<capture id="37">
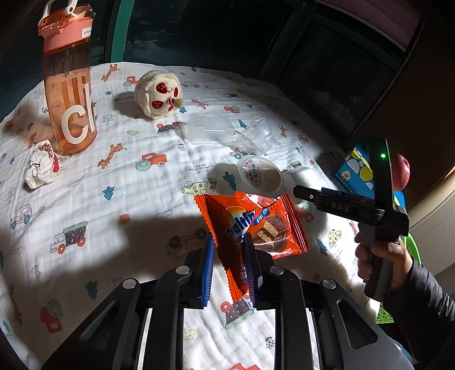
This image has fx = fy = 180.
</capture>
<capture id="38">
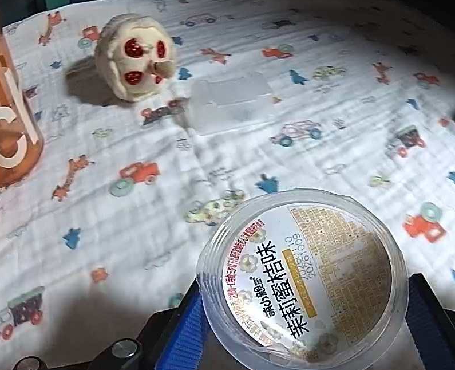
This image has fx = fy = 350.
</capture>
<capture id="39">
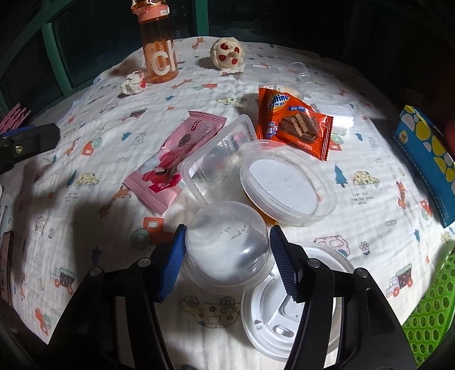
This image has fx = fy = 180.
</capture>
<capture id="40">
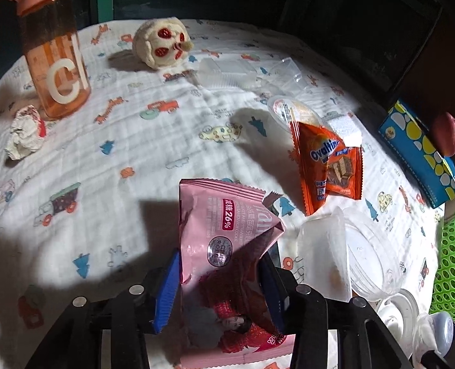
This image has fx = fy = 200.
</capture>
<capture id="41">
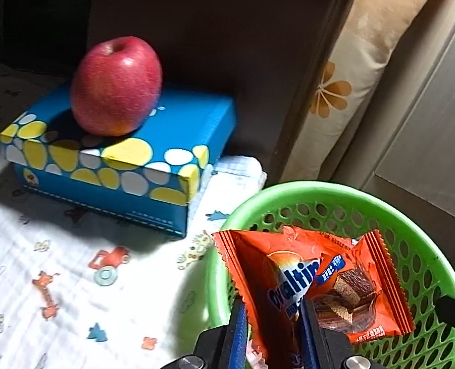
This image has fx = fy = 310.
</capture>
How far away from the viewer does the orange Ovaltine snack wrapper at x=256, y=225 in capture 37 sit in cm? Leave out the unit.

13.6

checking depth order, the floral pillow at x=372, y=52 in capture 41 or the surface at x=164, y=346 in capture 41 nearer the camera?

surface at x=164, y=346 in capture 41

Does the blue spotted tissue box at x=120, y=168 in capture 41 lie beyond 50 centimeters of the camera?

no

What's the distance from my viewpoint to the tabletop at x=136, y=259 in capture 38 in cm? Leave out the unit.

24.4

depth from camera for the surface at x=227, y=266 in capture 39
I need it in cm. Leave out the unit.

10.3

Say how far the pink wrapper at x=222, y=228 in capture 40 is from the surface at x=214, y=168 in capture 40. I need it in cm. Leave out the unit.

7.3

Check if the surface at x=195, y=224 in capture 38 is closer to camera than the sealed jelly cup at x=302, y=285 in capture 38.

no

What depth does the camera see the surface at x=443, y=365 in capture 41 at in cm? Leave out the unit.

20.6

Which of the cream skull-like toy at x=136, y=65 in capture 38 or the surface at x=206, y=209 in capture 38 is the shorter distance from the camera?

surface at x=206, y=209 in capture 38

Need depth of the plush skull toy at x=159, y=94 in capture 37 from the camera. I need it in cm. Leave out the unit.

23.0

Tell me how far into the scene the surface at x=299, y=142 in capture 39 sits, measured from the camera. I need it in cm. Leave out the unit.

19.6

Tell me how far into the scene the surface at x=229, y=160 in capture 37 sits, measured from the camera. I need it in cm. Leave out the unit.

27.2

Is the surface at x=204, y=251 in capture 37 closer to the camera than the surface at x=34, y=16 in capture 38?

yes

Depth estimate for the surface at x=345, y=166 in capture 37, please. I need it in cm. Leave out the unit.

33.2

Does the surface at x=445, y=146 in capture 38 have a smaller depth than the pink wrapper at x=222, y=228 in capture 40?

no

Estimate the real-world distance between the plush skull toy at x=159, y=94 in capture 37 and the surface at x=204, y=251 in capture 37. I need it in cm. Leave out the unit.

25.1

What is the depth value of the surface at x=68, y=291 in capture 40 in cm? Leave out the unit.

9.4

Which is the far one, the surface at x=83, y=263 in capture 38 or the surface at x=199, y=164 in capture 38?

surface at x=199, y=164 in capture 38

